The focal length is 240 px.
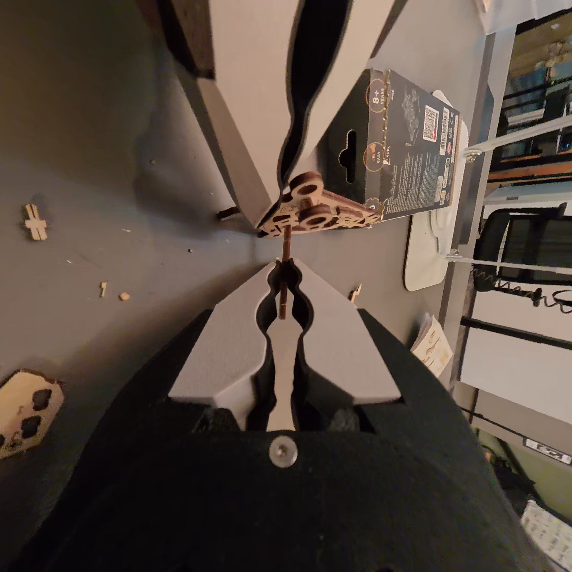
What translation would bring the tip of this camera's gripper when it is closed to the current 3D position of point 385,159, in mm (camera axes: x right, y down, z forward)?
(68, -73, 14)

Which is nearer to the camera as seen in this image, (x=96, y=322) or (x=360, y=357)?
(x=360, y=357)

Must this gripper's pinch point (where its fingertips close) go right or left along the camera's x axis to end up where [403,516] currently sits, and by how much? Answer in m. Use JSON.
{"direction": "right", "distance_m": 0.020}

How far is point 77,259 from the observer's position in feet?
0.293

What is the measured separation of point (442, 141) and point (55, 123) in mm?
284

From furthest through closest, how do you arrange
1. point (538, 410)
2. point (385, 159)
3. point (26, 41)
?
point (538, 410), point (385, 159), point (26, 41)

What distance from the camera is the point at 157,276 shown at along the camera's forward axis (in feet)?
0.358

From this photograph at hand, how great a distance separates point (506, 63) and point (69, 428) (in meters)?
0.760

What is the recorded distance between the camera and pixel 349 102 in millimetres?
152

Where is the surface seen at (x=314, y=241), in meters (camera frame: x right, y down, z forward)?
(0.021, -0.033, 0.176)

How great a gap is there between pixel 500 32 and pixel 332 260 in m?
0.534

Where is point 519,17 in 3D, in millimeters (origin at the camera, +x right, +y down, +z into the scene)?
(299, -344, 307)

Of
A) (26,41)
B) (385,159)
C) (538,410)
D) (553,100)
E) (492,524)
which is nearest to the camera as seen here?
(492,524)

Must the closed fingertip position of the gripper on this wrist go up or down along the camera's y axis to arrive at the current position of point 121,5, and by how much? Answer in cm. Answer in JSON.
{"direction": "up", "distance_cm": 8.6}

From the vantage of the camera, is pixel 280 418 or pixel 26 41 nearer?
pixel 26 41

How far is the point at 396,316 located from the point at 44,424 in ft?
1.023

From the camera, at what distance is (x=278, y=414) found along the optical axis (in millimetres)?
181

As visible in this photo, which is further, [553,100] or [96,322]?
[553,100]

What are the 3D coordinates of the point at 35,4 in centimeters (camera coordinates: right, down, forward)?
(-7.6, -8.6, 7.3)

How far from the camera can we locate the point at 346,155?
0.159 meters

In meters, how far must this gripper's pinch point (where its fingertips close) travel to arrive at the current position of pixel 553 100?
2.044

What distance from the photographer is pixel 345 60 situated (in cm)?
6.9

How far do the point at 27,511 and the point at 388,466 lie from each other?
5.37 inches

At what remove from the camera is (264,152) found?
0.071 metres

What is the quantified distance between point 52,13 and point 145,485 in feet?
0.444

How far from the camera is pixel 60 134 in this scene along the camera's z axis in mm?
81

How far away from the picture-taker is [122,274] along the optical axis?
10.0 centimetres
